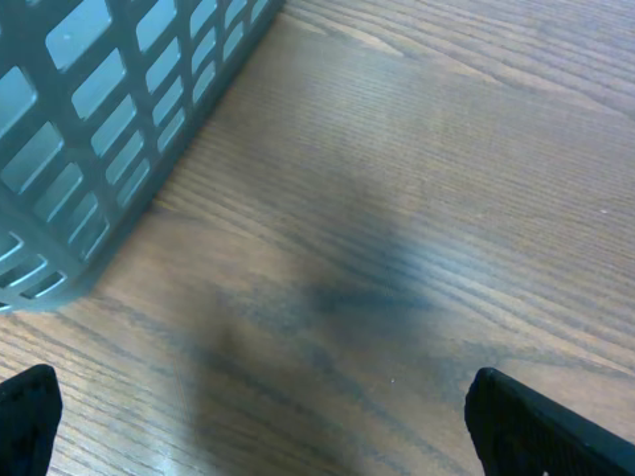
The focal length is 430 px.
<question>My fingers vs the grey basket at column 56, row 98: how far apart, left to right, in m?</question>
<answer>left by 0.060 m</answer>
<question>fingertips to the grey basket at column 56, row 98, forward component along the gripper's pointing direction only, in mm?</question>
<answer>61 mm</answer>
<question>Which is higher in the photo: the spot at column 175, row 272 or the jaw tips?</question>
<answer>the spot at column 175, row 272</answer>
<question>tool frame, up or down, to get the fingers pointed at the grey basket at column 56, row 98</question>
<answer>up</answer>
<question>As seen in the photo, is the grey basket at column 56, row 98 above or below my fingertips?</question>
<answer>above</answer>
